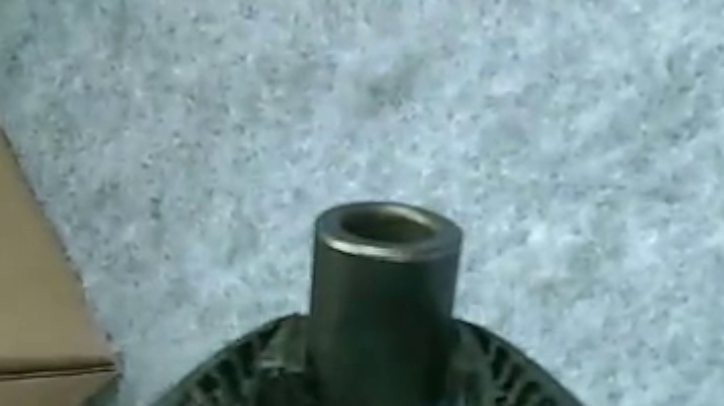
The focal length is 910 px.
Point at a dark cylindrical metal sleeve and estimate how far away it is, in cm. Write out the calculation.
Position in the image: (387, 259)
Edges: (310, 348), (449, 357)
Apparent size = sqrt((449 - 310)**2 + (357 - 348)**2) = 139 px
True size ~ 1.7 cm
Depth = focal length * true size / apparent size = 910 * 1.7 / 139 = 11.1 cm
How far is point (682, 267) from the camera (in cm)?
14.7
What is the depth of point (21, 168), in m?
0.203
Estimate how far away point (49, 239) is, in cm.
19.2
